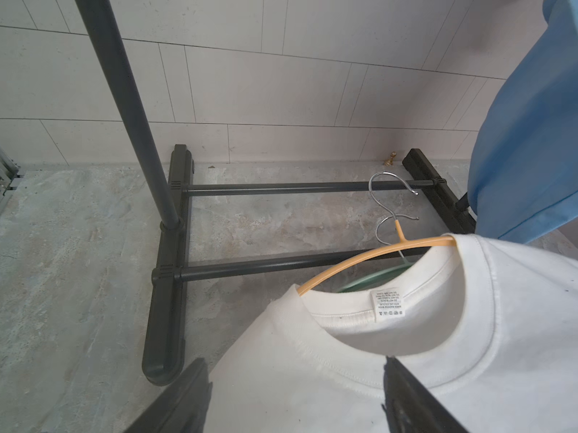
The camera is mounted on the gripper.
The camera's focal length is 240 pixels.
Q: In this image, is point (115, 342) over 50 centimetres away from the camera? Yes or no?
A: no
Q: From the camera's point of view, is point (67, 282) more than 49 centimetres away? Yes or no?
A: no
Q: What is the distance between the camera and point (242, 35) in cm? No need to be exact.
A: Roughly 40 centimetres from the viewpoint.
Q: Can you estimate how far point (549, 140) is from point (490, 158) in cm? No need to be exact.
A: It comes to 10 centimetres.
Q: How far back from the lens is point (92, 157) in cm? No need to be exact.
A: It's about 47 centimetres away.
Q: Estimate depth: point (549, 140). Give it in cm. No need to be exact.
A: Point (549, 140) sits about 26 centimetres away.
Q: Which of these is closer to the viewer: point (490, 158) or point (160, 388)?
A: That would be point (160, 388).
